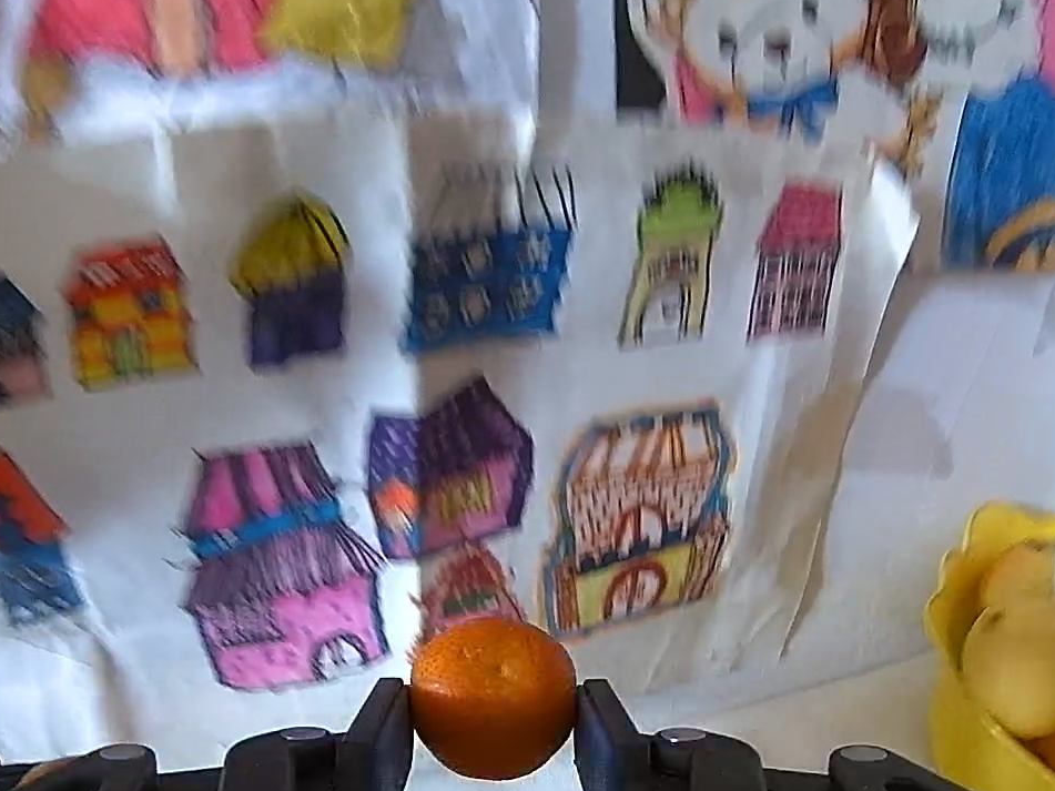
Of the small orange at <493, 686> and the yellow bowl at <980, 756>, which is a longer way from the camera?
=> The yellow bowl.
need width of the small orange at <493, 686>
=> Around 27 mm.
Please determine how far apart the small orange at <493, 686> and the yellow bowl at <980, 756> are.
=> Around 268 mm.
